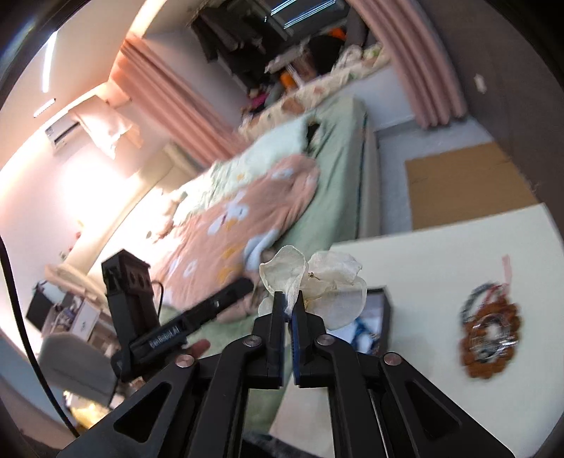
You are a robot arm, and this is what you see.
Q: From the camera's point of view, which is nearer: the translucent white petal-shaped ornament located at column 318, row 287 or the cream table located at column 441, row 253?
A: Pretty sure it's the translucent white petal-shaped ornament.
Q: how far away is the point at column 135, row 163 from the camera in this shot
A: I'd say 178.4 centimeters.
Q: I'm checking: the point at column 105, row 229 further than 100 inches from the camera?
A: No
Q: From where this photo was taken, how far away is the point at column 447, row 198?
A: The point at column 447, row 198 sits about 80.2 centimeters away.
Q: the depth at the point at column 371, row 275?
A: I'd say 32.4 centimeters.
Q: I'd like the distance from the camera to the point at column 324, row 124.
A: 94.9 centimeters.
